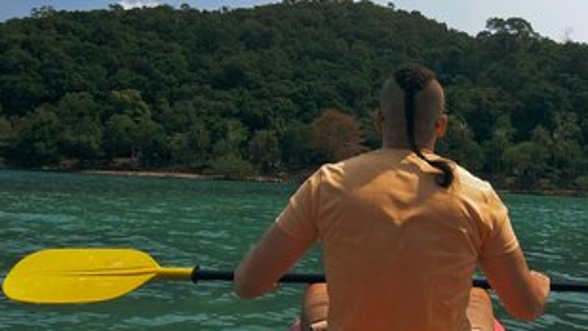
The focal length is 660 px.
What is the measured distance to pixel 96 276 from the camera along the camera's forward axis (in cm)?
491

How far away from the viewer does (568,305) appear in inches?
363

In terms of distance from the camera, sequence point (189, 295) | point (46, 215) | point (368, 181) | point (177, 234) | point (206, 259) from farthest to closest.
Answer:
point (46, 215)
point (177, 234)
point (206, 259)
point (189, 295)
point (368, 181)

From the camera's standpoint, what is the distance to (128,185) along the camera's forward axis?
61.2m

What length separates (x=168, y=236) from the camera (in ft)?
59.1

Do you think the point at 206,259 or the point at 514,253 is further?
the point at 206,259

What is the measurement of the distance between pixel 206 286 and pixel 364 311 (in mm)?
8166

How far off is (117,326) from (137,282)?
10.7 ft

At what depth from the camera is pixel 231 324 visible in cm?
787

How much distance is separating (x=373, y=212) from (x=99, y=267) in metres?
3.16

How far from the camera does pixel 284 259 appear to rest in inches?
101

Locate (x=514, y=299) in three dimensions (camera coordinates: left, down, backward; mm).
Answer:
(-884, 542, -2535)

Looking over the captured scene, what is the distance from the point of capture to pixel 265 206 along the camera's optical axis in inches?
1442

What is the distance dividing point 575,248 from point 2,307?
14.7 metres

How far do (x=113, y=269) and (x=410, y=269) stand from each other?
3.09 metres

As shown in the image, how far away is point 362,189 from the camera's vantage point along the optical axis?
2.33 meters

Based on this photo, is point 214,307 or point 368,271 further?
point 214,307

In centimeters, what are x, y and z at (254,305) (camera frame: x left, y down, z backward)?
(49, 185, -898)

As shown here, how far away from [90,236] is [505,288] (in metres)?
16.3

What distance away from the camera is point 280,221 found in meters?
2.54

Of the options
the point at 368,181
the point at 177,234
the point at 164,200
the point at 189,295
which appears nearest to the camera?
the point at 368,181

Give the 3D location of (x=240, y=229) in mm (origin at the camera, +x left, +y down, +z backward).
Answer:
(1581, 2009, -21350)

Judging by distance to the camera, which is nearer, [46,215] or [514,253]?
[514,253]
